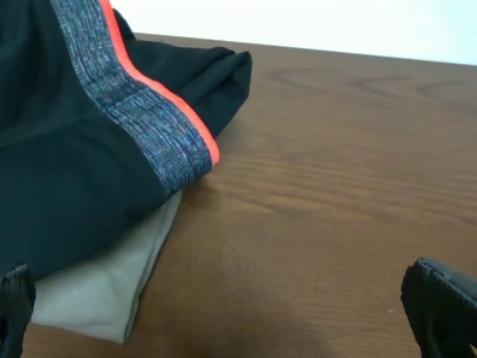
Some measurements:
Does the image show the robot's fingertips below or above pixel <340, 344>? Above
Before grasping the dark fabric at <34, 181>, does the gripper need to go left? Yep
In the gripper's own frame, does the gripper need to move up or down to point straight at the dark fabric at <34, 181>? Down
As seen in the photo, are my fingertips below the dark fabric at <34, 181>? Yep
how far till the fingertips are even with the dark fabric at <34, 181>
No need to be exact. 0.09m
